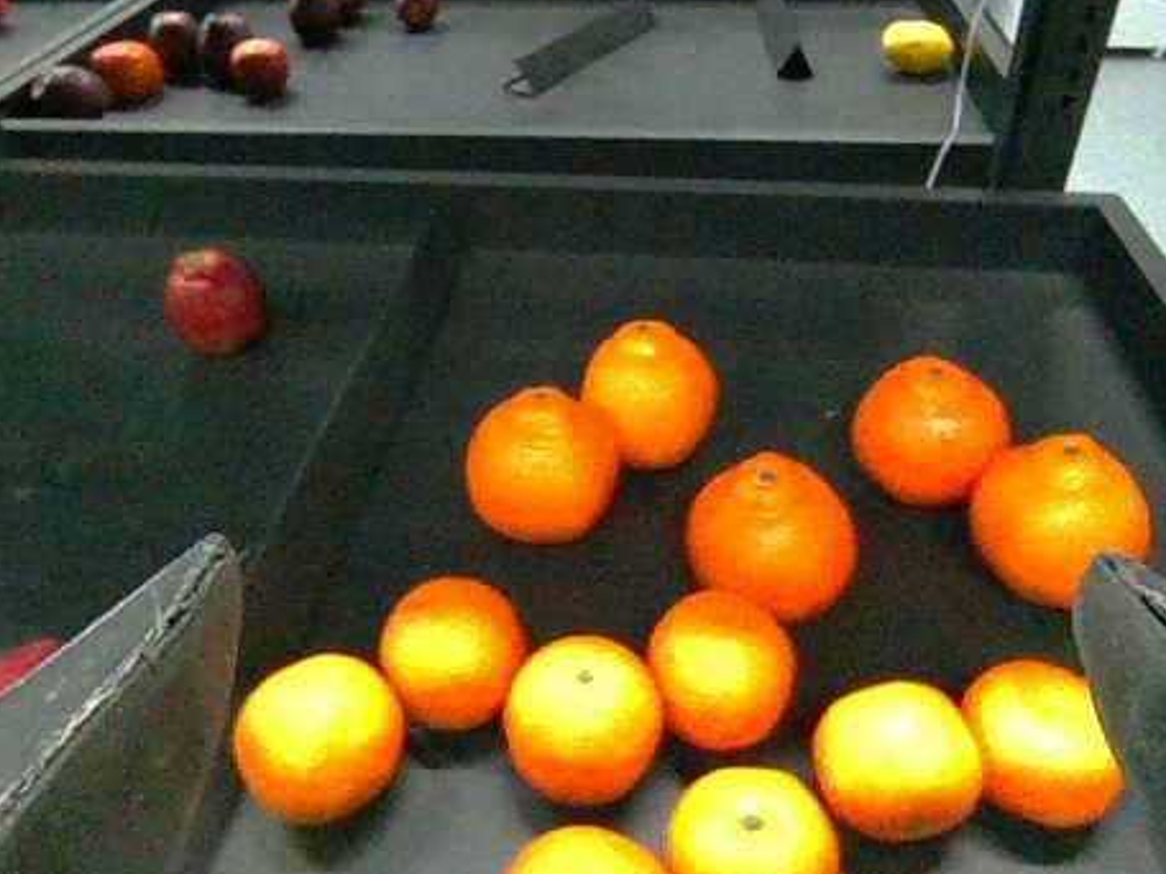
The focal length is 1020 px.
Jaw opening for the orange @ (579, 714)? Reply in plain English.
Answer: The width of the orange @ (579, 714) is 7.8 centimetres.
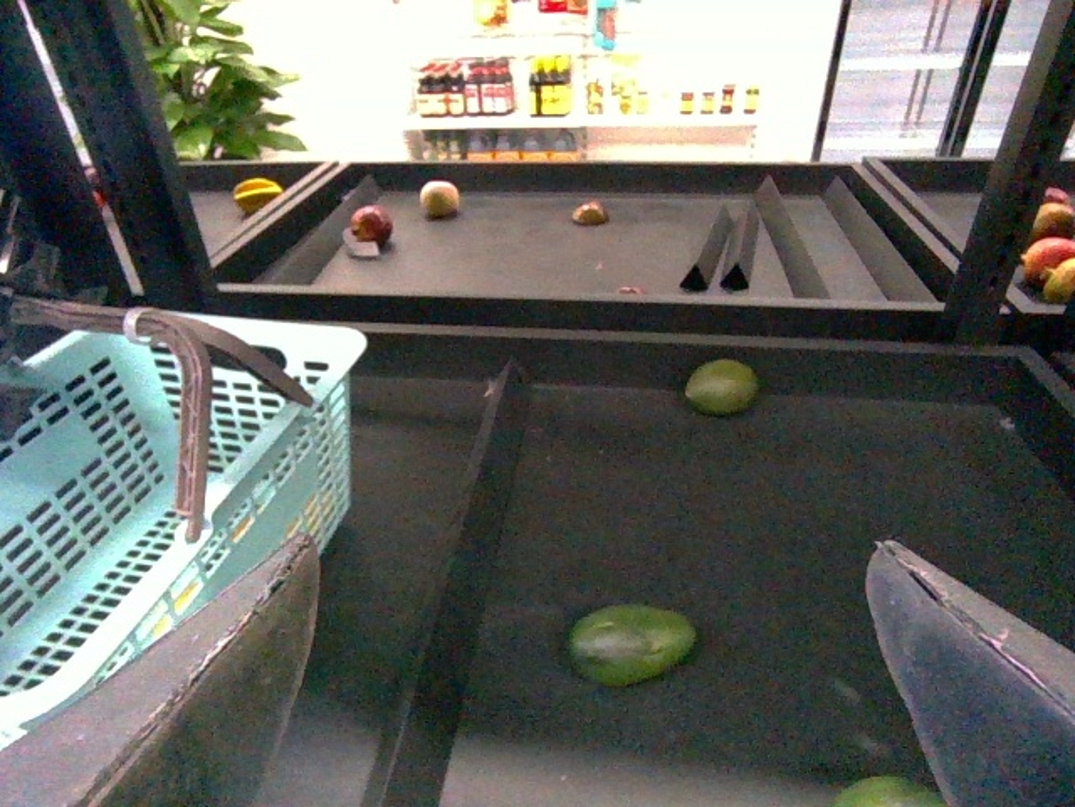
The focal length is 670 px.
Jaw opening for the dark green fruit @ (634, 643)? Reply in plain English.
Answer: The width of the dark green fruit @ (634, 643) is 6.0 centimetres.
